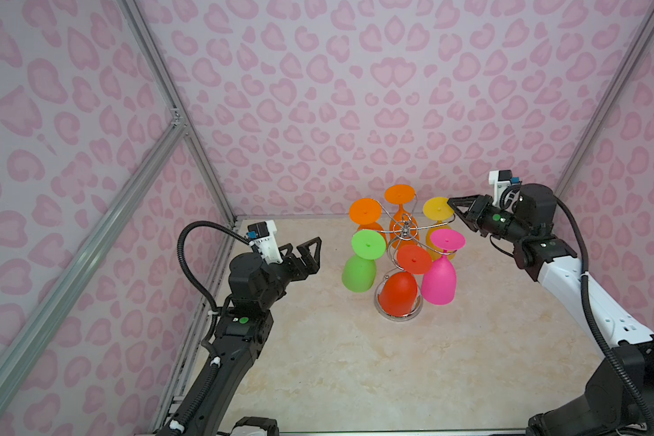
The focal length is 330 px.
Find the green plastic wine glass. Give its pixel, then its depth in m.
(368, 246), 0.712 m
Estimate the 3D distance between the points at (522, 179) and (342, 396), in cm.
90.9
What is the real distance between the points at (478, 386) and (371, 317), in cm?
33.4
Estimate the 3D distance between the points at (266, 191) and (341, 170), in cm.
28.6
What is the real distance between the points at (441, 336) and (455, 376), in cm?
11.1
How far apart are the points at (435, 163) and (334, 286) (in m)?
0.518
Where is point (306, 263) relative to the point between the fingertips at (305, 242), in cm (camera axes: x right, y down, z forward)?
2.1, 4.4, -8.3
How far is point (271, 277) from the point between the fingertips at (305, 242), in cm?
14.5
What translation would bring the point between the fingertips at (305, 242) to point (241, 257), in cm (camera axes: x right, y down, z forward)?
-7.9, 2.7, -17.7
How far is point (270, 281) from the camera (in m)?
0.649
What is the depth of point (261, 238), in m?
0.655
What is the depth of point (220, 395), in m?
0.469
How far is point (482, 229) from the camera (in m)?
0.724
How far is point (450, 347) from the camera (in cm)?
91.4
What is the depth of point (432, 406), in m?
0.822
